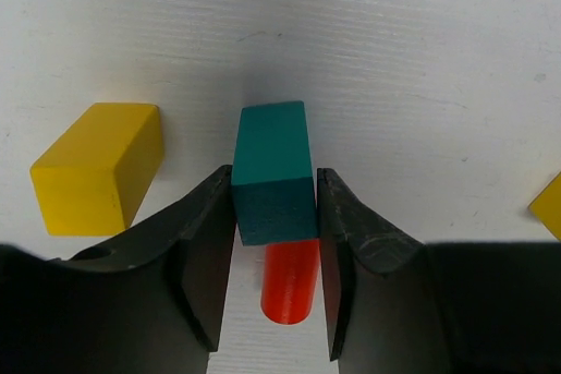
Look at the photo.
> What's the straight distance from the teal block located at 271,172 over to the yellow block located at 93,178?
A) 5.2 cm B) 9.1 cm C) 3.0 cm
A
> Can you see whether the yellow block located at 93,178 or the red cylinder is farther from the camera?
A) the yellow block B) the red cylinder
B
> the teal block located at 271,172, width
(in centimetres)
2.4 cm
